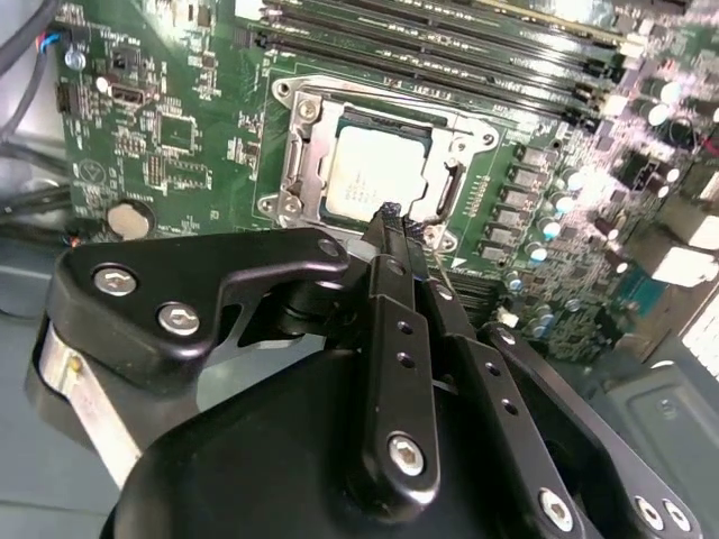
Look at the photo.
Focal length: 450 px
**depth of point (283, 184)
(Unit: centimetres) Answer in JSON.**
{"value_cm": 20.9}

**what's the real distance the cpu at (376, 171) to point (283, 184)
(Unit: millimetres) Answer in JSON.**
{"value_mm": 44}

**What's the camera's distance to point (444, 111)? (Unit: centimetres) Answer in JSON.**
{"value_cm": 19.5}

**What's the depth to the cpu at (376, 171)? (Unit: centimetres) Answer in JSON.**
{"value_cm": 20.2}

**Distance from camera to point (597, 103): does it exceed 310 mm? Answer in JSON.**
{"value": false}

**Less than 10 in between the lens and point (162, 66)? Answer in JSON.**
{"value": true}

